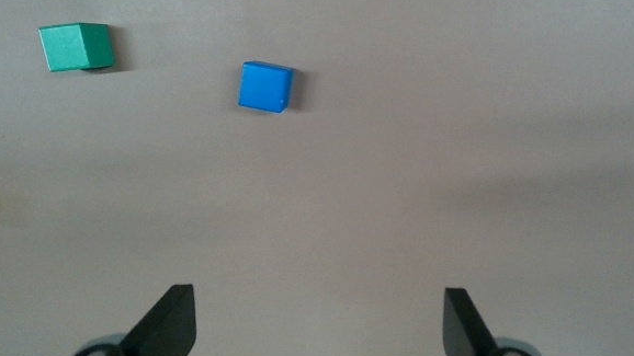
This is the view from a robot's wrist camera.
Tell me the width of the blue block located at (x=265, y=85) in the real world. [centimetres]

5.5

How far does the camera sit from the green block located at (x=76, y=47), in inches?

18.3

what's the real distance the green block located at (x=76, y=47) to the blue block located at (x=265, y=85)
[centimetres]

21.5

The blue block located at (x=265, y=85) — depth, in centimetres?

47.0

